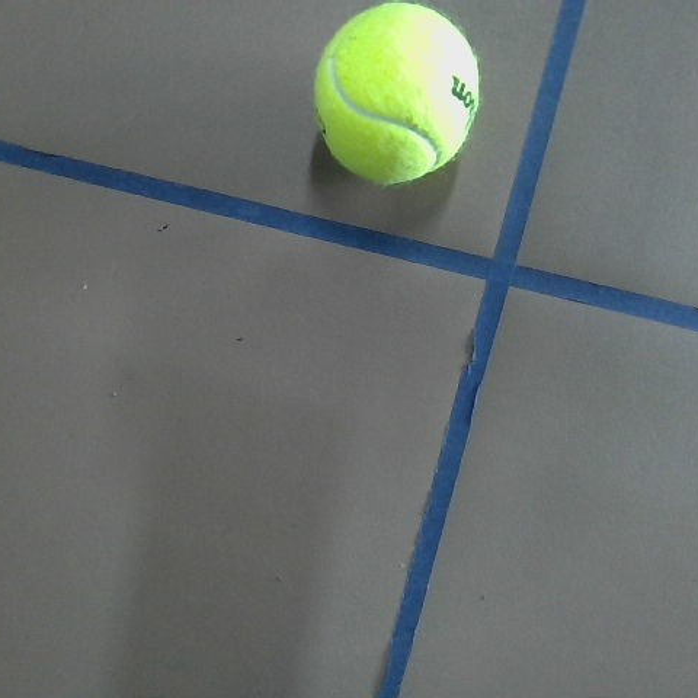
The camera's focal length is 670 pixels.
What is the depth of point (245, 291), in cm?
32.0
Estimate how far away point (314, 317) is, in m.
0.317
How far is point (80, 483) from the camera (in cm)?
32.9
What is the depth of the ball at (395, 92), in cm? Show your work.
Actual size ≈ 6.3 cm
Edge pixels: (314, 96), (477, 89)
Size in the image = √((477 − 314)² + (96 − 89)²) = 163 px
Depth = focal length × actual size / size in the image = 670 × 6.3 / 163 = 25.9 cm
